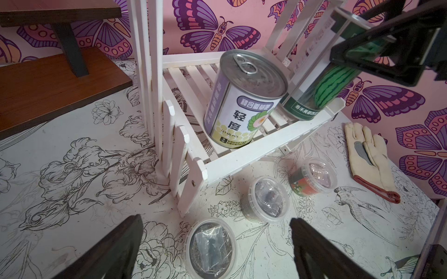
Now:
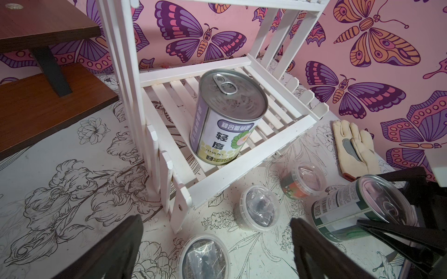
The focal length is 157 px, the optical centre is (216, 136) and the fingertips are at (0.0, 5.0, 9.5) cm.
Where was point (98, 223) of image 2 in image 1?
[108, 199]
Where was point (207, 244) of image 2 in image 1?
[214, 228]
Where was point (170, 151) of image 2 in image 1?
[186, 126]
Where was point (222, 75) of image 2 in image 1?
[243, 56]
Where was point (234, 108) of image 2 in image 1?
[254, 86]
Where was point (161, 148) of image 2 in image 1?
[178, 124]
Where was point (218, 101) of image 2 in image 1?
[239, 78]
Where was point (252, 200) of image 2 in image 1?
[260, 191]
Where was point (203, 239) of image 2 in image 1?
[210, 222]
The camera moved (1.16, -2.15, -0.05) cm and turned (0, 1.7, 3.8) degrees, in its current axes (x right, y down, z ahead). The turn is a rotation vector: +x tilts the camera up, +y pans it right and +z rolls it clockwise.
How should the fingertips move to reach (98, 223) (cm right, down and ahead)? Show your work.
In image 1: (108, 199)
Lens distortion: small, but non-square pixels can throw off triangulation
Depth ≈ 24.5 cm
Right of the camera ≈ -18.4 cm
Down from the camera ≈ 12.7 cm
From the fingertips = (right, down, depth) − fingertips = (-18.4, 12.7, 24.5) − (0.0, 5.0, 9.5) = (-18.4, 7.7, 15.0) cm
Between the fingers? no
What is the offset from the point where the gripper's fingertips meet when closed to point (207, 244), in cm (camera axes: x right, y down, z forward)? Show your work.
In image 1: (214, 228)
Lens distortion: small
With the camera's turn undone = (214, 228) rotated by (0, -1.7, -3.8) degrees = (215, 228)
Parallax in y = 228 − 244 = -16 px
Pixels from centre = 228 − 136 = 92 px
Depth = (focal length × move down − pixels from centre × move ahead) / parallax = (157 × (-2.15) − 92 × (-0.05)) / (-16) = (-337.55 − (-4.6)) / (-16) = -332.95 / (-16) = 20.8 cm
Right of the camera ≈ -1.2 cm
Down from the camera ≈ 13.5 cm
From the fingertips = (right, down, depth) − fingertips = (-1.2, 13.5, 20.8) − (0.0, 5.0, 9.5) = (-1.2, 8.5, 11.3) cm
Between the fingers? no
